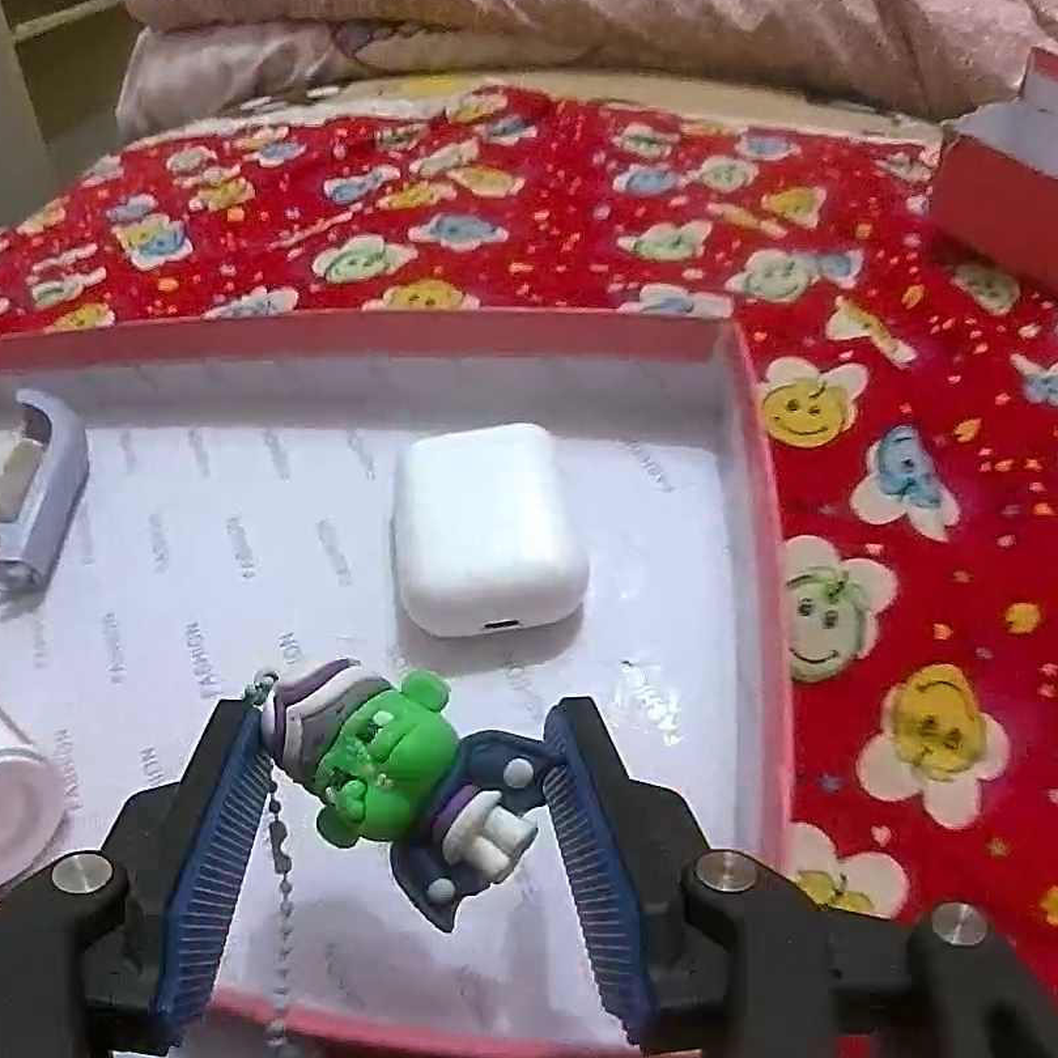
Viewing this photo upside down, on which side of the lilac clip does the green figure keychain appear: right or left?
Left.
Suppose someone at the camera is told the lilac clip is rightward of the green figure keychain. Were they told the truth?
No.
Turn the image a quarter turn anticlockwise: which of the lilac clip or the green figure keychain is then nearer the left-hand edge?
The lilac clip.
Moving straight from the camera at a steady speed, which of the green figure keychain or the lilac clip would be reached later?
The lilac clip.
